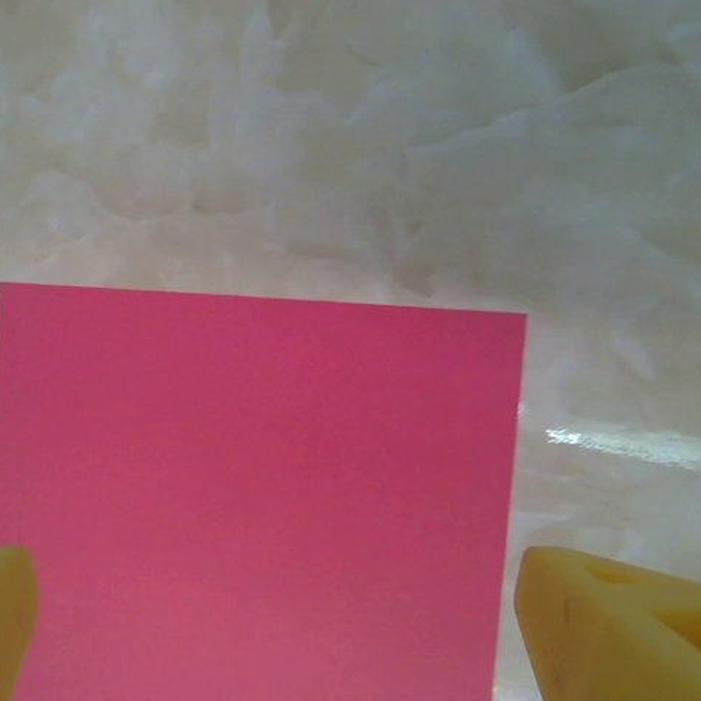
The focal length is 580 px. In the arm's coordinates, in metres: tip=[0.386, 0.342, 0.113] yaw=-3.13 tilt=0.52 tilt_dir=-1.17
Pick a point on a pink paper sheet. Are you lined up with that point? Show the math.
Pink paper sheet: at (254, 489)
Spot straight below the gripper: (337, 472)
Gap right in the image ≈ -0.028 m
Gap up in the image ≈ -0.007 m
Image right, in the arm's axes = (cos(yaw), sin(yaw)) = (cos(-3.13), sin(-3.13)) = (-1.000, -0.012)
Image up, in the arm's axes = (-sin(yaw), cos(yaw)) = (0.012, -1.000)
Move = gap right × image right + gap up × image up = -0.028 × (-1.000, -0.012) + (-0.007) × (0.012, -1.000) = (0.028, 0.007) m
Target = tip + move = (0.386, 0.342) + (0.028, 0.007) = (0.414, 0.349) m
Distance to move = √(0.028² + 0.007²) = 0.029 m
Lined up (within 0.02 m)? 0.029 ≥ 0.02, so no
